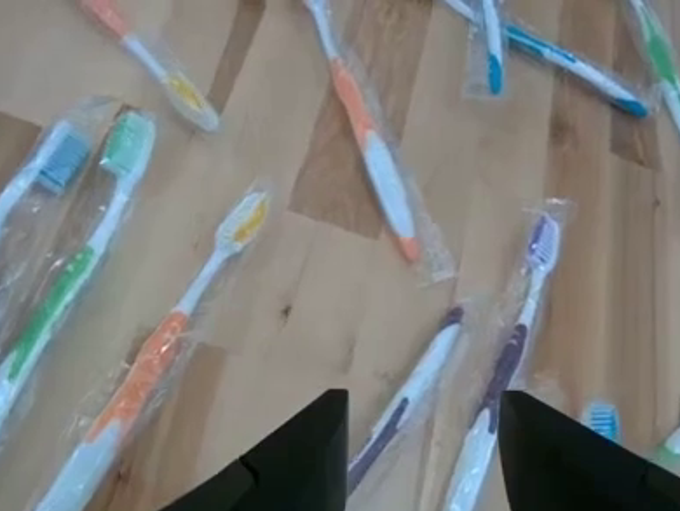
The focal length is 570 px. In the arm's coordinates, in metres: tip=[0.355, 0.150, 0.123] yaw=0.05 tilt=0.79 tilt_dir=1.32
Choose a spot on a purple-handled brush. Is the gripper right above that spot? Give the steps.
Purple-handled brush: pixel (473, 461)
Where the gripper would land: (302, 482)
Offset right in the picture ≈ 0.075 m
Offset up in the picture ≈ 0.011 m
Picture right, in the arm's axes = (cos(yaw), sin(yaw)) = (cos(0.05), sin(0.05)) = (0.999, 0.050)
Picture up, in the arm's axes = (-sin(yaw), cos(yaw)) = (-0.050, 0.999)
Move = offset right * picture right + offset up * picture up = 0.075 * (0.999, 0.050) + 0.011 * (-0.050, 0.999) = (0.074, 0.015) m
Target = tip + move = (0.355, 0.150) + (0.074, 0.015) = (0.429, 0.165) m
Distance to move = sqrt(0.074^2 + 0.015^2) = 0.076 m
Lined up (within 0.02 m)? 0.076 >= 0.02, so no
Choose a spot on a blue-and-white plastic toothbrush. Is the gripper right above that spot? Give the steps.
Blue-and-white plastic toothbrush: pixel (54, 164)
Where the gripper would land: (302, 482)
Offset right in the picture ≈ -0.113 m
Offset up in the picture ≈ 0.122 m
Picture right, in the arm's axes = (cos(yaw), sin(yaw)) = (cos(0.05), sin(0.05)) = (0.999, 0.050)
Picture up, in the arm's axes = (-sin(yaw), cos(yaw)) = (-0.050, 0.999)
Move = offset right * picture right + offset up * picture up = -0.113 * (0.999, 0.050) + 0.122 * (-0.050, 0.999) = (-0.119, 0.116) m
Target = tip + move = (0.355, 0.150) + (-0.119, 0.116) = (0.236, 0.266) m
Distance to move = sqrt((-0.119)^2 + 0.116^2) = 0.166 m
Lined up (within 0.02 m)? 0.166 >= 0.02, so no
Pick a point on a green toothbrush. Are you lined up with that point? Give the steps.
Green toothbrush: pixel (656, 42)
Where the gripper would land: (302, 482)
Offset right in the picture ≈ 0.226 m
Offset up in the picture ≈ 0.298 m
Picture right, in the arm's axes = (cos(yaw), sin(yaw)) = (cos(0.05), sin(0.05)) = (0.999, 0.050)
Picture up, in the arm's axes = (-sin(yaw), cos(yaw)) = (-0.050, 0.999)
Move = offset right * picture right + offset up * picture up = 0.226 * (0.999, 0.050) + 0.298 * (-0.050, 0.999) = (0.211, 0.309) m
Target = tip + move = (0.355, 0.150) + (0.211, 0.309) = (0.566, 0.459) m
Distance to move = sqrt(0.211^2 + 0.309^2) = 0.374 m
Lined up (within 0.02 m)? 0.374 >= 0.02, so no
